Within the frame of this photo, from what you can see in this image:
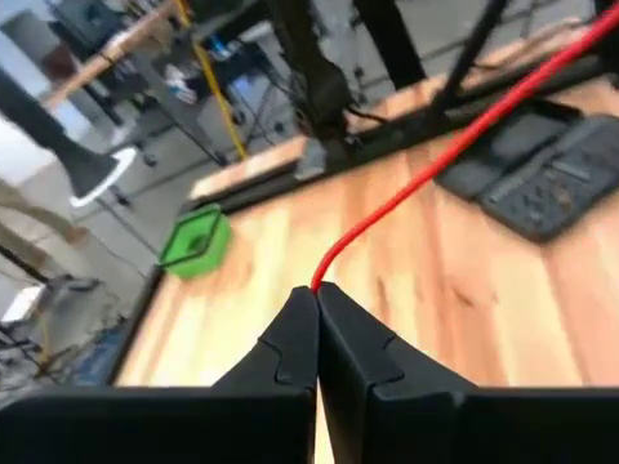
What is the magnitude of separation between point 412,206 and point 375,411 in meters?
0.520

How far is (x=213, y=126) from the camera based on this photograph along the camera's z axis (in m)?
3.253

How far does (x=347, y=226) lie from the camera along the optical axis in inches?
23.72

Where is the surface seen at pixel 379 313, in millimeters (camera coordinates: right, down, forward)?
(77, 90, 469)

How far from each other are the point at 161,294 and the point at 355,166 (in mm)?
407

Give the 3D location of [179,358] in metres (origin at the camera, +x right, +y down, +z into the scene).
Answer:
(-0.187, 0.183, 0.586)

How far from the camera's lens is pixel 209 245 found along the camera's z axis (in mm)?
695

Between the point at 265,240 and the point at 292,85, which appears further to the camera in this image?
the point at 265,240

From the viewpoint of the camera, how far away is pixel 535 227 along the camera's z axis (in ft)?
1.391

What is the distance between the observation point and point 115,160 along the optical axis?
2.035m

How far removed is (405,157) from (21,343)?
3.011 metres

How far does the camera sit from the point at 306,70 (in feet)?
1.853

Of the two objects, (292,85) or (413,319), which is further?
(292,85)

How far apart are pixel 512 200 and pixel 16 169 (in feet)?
16.945

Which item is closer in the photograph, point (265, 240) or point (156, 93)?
point (265, 240)

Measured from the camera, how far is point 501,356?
0.375 m

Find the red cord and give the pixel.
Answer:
(330, 255)

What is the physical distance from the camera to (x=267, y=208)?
754mm
